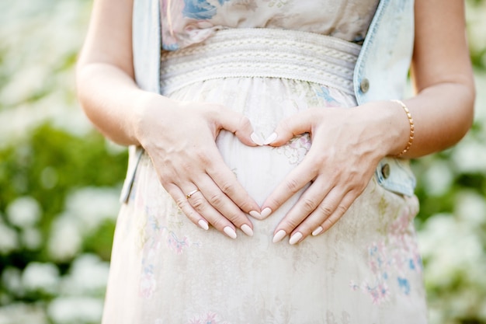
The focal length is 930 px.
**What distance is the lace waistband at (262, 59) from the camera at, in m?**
About 1.063 metres.

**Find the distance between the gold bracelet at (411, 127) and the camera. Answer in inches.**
About 41.3 inches.

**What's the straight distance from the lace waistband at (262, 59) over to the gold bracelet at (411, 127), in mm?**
About 186 millimetres.

